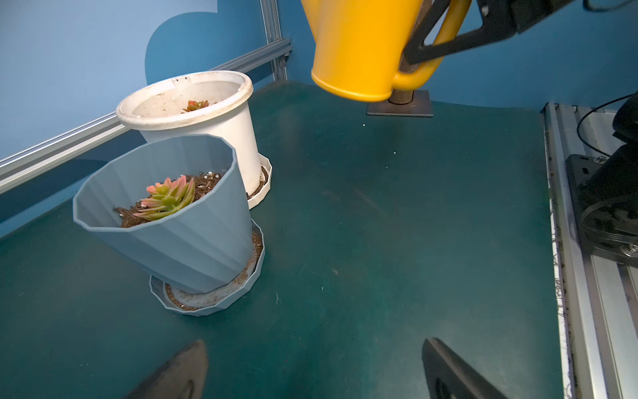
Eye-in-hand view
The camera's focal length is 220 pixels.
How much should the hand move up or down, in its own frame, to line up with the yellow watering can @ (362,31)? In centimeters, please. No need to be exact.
up: 13 cm

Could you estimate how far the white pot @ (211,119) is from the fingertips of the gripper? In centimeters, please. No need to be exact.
around 25 cm

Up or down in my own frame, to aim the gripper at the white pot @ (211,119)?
up

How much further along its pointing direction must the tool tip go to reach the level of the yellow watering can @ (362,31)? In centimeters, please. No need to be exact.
around 17 cm

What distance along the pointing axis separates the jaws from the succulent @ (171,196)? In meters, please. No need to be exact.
around 0.14 m

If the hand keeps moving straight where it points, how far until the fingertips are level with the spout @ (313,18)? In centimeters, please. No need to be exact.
around 22 cm

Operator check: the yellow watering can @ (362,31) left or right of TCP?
right

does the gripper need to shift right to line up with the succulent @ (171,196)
no

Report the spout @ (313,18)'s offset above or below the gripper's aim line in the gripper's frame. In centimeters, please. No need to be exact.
up: 15 cm

